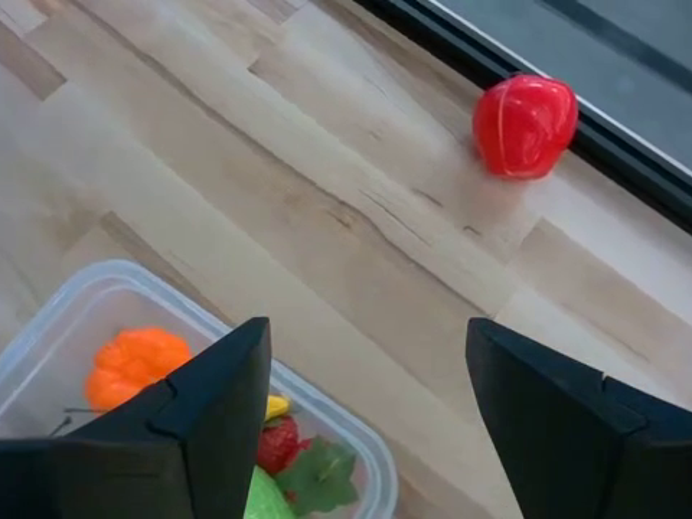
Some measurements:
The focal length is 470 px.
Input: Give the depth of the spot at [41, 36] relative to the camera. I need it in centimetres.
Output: approx. 32.7 cm
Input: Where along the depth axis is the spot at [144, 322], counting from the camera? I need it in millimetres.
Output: approx. 253 mm
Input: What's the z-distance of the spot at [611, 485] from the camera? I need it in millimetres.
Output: approx. 62 mm
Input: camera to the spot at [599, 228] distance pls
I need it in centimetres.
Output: approx. 29.8 cm
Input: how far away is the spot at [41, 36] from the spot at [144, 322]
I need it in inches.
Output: approx. 9.1 in
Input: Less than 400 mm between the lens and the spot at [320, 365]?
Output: yes
